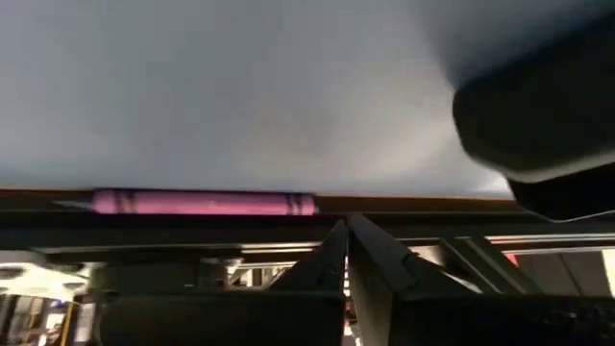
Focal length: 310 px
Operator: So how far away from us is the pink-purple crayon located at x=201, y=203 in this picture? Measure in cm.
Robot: 11.6 cm from the camera.
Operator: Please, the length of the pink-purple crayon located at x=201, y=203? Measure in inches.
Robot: About 3.2 in, I think.
